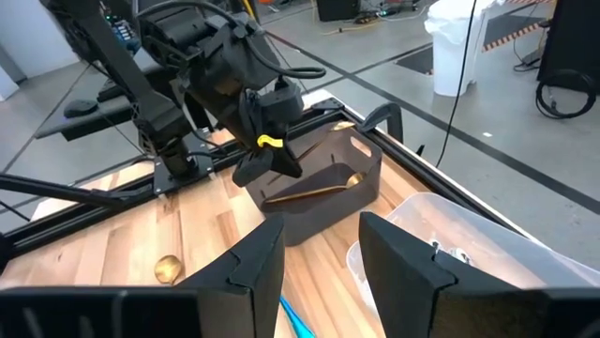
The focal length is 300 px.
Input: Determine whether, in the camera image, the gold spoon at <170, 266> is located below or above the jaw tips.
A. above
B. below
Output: B
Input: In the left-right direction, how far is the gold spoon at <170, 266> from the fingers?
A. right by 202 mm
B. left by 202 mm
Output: B
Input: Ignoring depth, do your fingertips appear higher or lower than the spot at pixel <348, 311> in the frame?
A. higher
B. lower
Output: A
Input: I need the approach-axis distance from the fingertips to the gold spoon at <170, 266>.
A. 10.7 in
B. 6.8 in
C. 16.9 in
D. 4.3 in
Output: A
